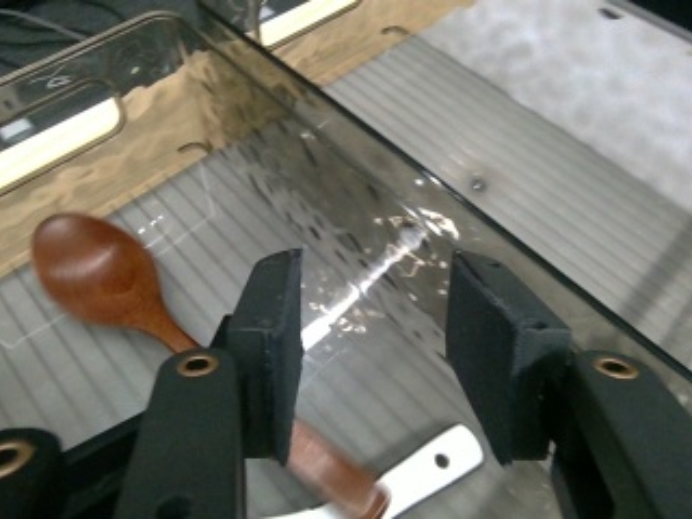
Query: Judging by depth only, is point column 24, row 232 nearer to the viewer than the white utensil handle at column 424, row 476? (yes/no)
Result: no
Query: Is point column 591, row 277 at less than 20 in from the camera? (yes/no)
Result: yes
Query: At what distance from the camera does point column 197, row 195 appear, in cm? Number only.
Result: 23.7
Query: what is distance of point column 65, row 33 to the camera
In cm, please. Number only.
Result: 28.1
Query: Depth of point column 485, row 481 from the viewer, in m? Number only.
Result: 0.179
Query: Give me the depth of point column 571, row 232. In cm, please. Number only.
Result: 24.3
